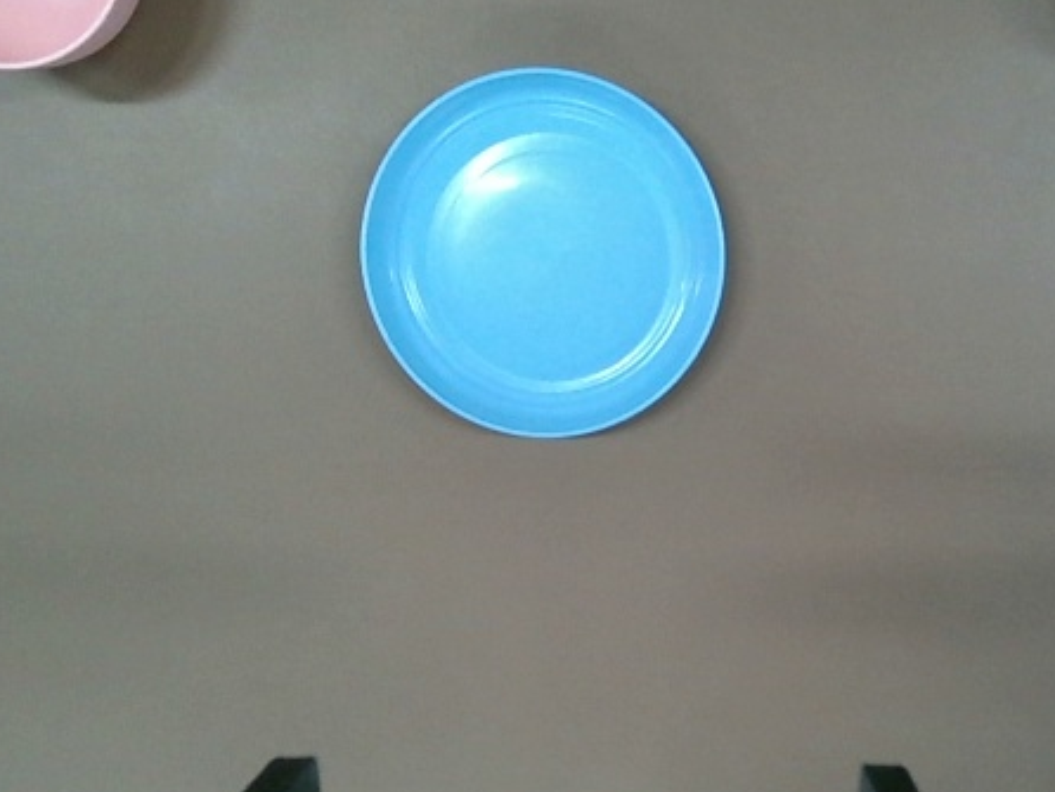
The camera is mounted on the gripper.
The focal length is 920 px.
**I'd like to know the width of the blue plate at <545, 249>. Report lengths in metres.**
Around 0.199 m, I'd say.

